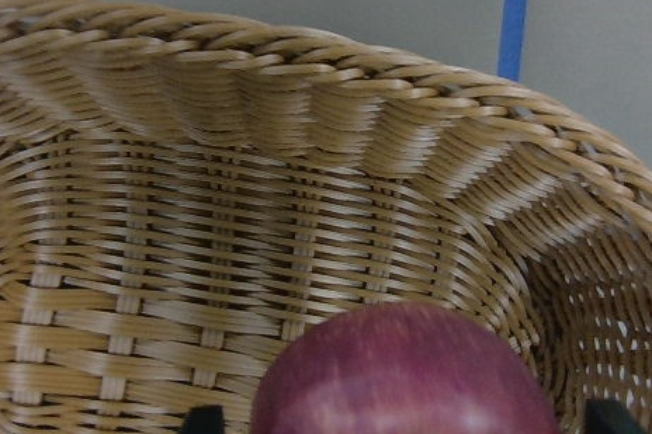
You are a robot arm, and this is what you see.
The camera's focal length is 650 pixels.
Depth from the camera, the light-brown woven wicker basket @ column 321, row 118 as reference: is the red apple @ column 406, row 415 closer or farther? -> closer
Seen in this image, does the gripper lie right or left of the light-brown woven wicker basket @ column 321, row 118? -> right
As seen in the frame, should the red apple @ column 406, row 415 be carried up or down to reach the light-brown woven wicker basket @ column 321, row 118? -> up
